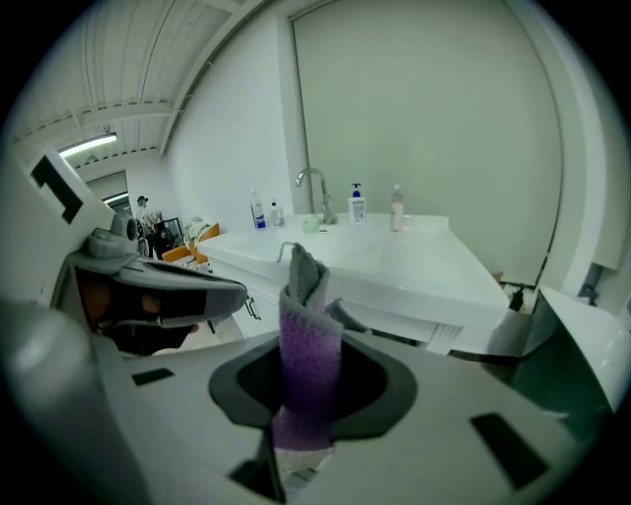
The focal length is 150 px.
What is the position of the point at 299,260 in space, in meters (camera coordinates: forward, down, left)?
(0.105, 0.005, 0.013)

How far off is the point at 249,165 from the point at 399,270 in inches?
44.40

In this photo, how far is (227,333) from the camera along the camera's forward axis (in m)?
1.041

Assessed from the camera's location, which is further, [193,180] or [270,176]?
[193,180]

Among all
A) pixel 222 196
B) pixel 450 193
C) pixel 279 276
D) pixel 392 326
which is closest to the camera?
pixel 392 326

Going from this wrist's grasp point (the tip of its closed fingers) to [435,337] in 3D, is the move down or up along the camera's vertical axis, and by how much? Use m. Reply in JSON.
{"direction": "down", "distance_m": 0.105}

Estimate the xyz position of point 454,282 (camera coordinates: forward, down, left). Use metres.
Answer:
(0.179, 0.044, -0.210)

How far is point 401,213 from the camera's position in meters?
0.503

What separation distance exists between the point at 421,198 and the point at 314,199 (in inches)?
25.48

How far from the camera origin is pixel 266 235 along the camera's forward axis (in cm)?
67.0

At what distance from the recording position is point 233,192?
1124 millimetres

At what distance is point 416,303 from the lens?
7.15 inches

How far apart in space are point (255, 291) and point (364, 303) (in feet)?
1.327

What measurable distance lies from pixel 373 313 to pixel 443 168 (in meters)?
0.781

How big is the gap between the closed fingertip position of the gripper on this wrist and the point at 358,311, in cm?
21.4

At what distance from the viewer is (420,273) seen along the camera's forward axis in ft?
0.730

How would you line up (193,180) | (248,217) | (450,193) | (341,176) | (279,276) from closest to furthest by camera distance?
(279,276) < (450,193) < (341,176) < (248,217) < (193,180)

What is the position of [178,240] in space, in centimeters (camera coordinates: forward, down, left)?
(256.6, -30.8, 302.6)

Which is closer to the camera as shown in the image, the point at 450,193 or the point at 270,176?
the point at 450,193

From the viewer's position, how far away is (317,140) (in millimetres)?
791

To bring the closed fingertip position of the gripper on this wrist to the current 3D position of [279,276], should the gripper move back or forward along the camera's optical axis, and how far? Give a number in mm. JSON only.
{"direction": "forward", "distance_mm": 215}

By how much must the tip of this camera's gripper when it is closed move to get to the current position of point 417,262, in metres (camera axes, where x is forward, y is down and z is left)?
(0.153, -0.036, -0.203)

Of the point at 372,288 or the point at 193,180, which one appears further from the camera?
the point at 193,180

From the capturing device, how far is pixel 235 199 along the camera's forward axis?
1137 mm

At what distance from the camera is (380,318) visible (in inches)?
10.52

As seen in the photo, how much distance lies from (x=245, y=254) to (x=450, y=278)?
1.466 ft

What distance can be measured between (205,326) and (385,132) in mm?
1954
